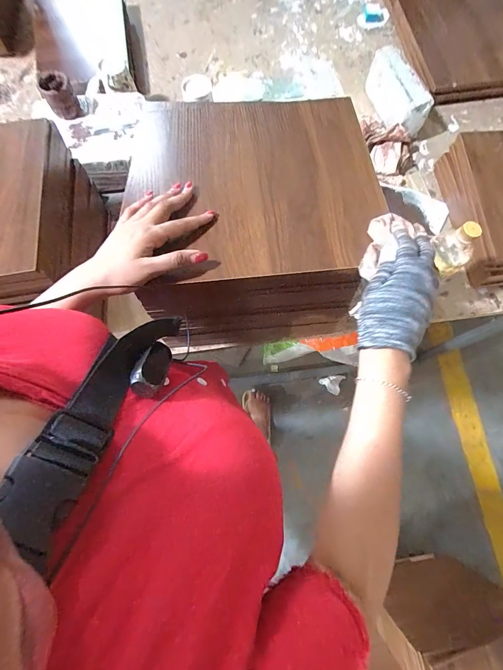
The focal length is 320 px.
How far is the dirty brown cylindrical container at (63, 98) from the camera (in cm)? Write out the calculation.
Edges: (47, 71), (70, 120)
Physical span ≈ 11.4 cm
Apparent span = √((70 − 47)² + (120 − 71)²) = 54 px
Depth = focal length × physical span / apparent span = 320 × 11.4 / 54 = 67.6 cm
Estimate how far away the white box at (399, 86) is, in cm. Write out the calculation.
Edges: (373, 57), (422, 127)
Physical span ≈ 21.0 cm
Apparent span = √((422 − 373)² + (127 − 57)²) = 85 px
Depth = focal length × physical span / apparent span = 320 × 21.0 / 85 = 79.1 cm
